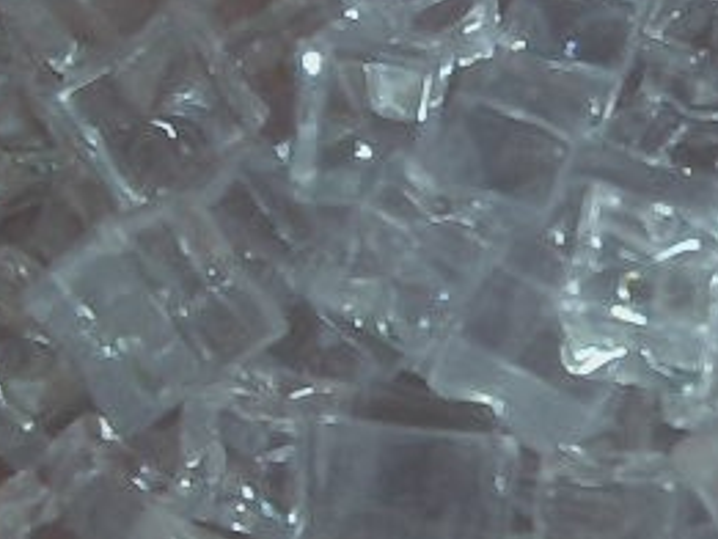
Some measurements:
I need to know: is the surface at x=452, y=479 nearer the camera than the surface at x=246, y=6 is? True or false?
true
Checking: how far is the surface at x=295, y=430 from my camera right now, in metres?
0.178m
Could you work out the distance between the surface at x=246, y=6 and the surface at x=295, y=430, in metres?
0.080m
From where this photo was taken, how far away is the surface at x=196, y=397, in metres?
0.183m
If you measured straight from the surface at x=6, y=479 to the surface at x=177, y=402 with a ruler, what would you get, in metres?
0.025m
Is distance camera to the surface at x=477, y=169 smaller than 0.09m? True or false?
false
